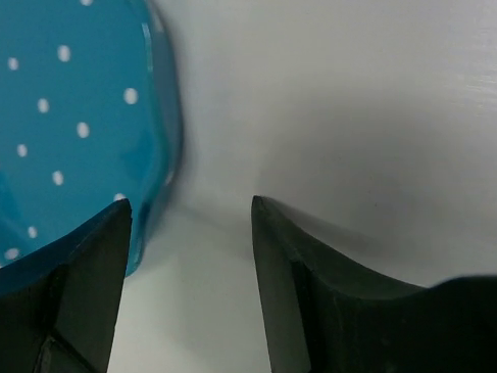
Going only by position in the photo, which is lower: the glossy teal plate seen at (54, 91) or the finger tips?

In the photo, the finger tips appear lower than the glossy teal plate seen at (54, 91).

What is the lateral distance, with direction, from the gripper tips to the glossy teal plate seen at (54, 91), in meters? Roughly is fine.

Maybe 0.07 meters to the left.

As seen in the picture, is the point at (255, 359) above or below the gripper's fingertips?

In the picture, the point at (255, 359) is below the gripper's fingertips.

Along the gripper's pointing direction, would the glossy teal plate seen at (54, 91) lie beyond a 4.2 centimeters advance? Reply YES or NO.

YES

